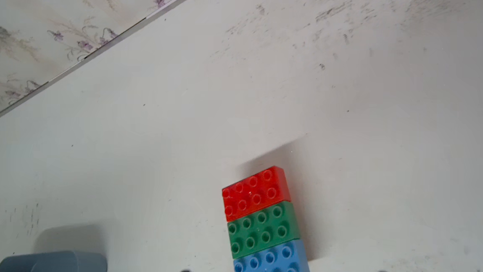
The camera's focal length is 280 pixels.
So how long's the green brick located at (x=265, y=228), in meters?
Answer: Approximately 0.066 m
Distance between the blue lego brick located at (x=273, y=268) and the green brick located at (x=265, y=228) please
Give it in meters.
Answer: Approximately 0.032 m
